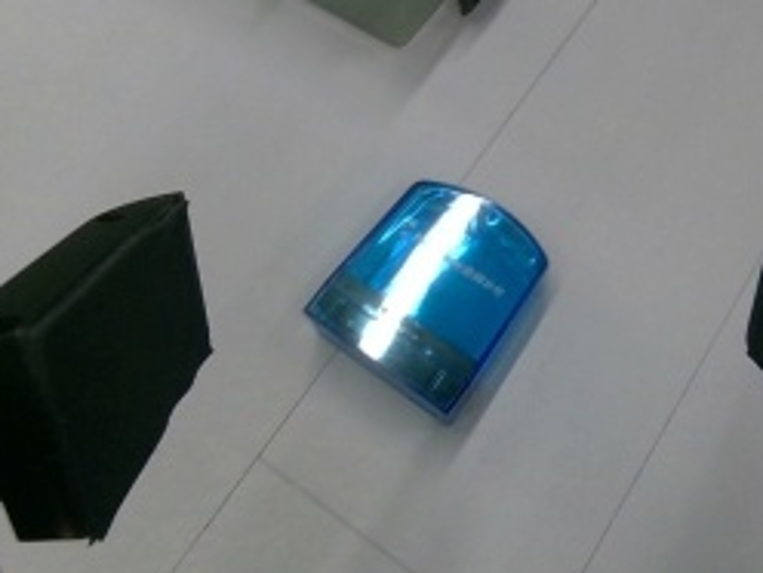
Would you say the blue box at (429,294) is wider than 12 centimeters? no
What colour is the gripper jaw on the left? Black
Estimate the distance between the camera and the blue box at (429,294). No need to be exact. 19 centimeters
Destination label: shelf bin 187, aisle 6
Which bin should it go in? It should go in shelf bin 187.
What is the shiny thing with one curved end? It looks like a small translucent blue plastic case or device.
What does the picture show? A shiny, translucent blue plastic object lies on a pale surface with thin lines, with dark gripper jaws at the edges of the view.
